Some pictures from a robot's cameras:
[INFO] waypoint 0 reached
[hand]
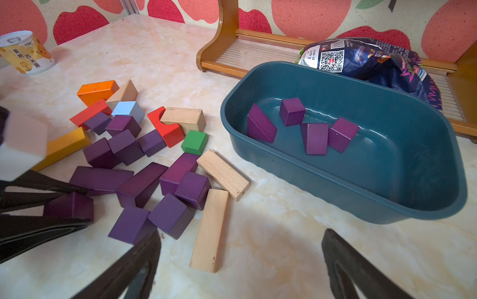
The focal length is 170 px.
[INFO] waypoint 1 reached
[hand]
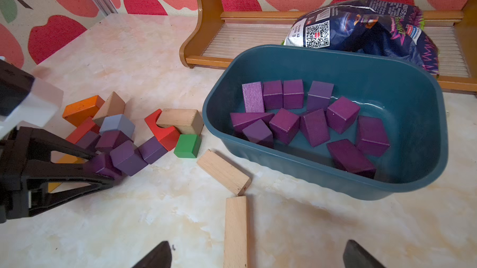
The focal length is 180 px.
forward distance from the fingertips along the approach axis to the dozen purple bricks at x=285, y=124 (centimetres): 15.6
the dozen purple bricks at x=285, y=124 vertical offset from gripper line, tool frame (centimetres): up: 1.2
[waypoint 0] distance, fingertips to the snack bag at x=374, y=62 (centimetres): 28.7
